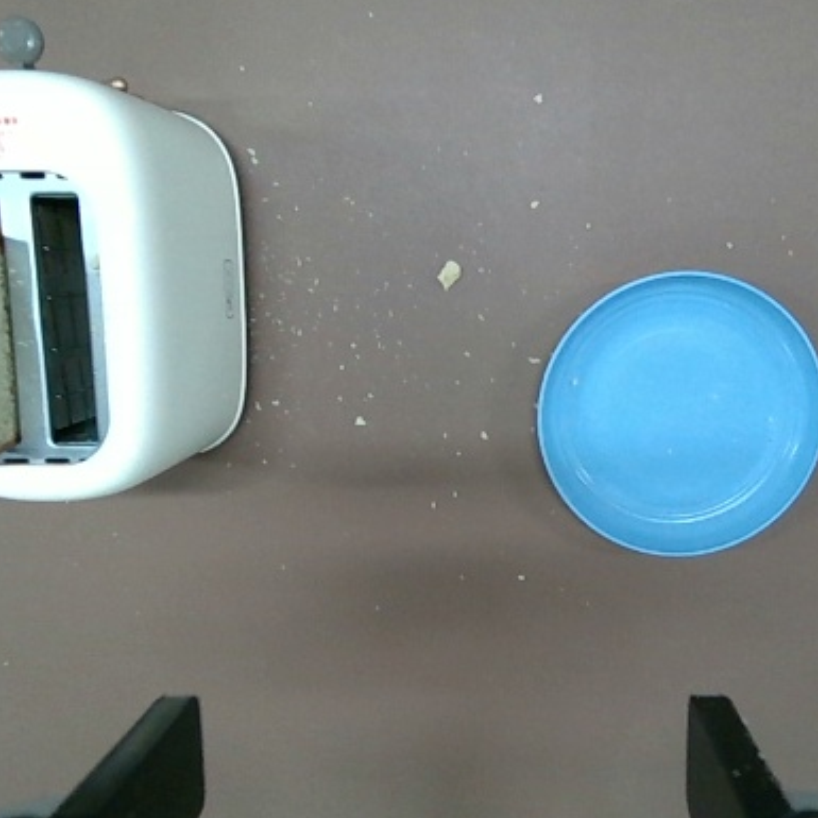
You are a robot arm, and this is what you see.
Query: To close the horizontal gap between the toaster and the gripper by moving only the gripper, should it be shifted right or left?
Result: Left
Query: To centre the toaster in the next shot, should the wrist yaw left or right?
Result: Left
